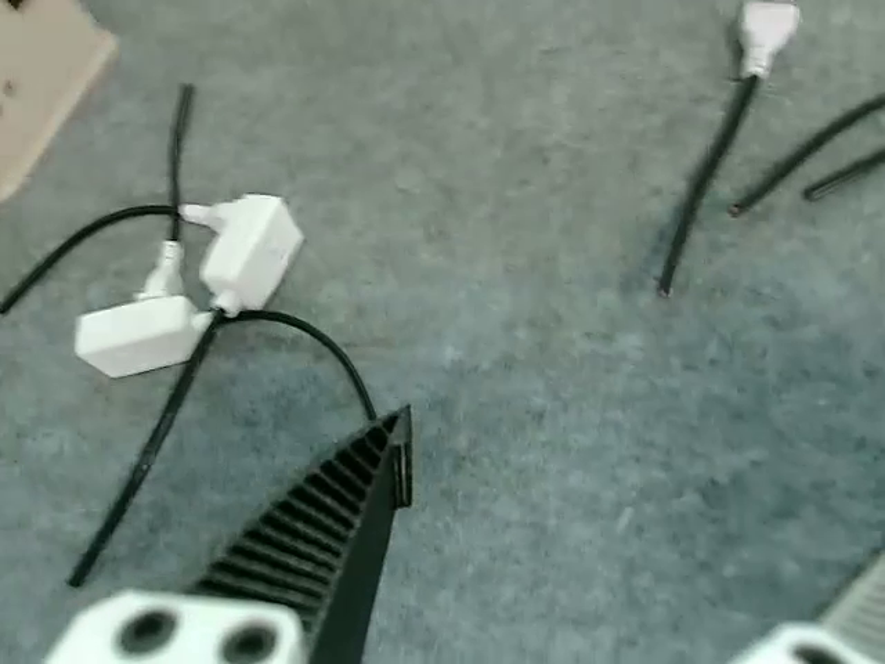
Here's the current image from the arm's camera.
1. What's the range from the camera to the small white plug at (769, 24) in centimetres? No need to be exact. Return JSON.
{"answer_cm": 28}
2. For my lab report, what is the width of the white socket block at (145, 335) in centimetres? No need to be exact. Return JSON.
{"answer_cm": 3}
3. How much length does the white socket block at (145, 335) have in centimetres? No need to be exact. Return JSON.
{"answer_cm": 6}
